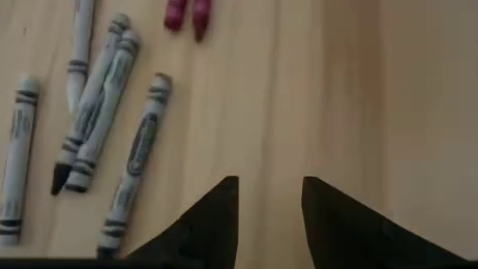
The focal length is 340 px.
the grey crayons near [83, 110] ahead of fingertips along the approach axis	49 mm.
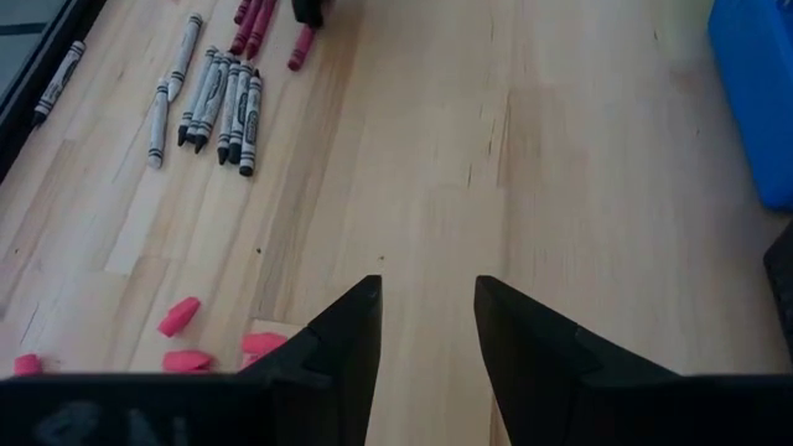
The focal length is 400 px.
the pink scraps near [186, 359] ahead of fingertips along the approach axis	83 mm.
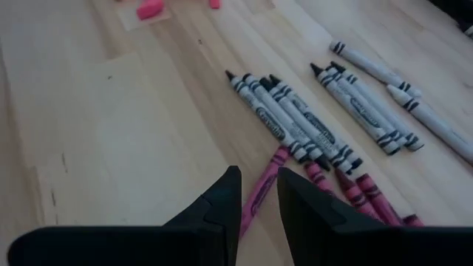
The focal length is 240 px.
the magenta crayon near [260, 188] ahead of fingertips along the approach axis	33 mm.
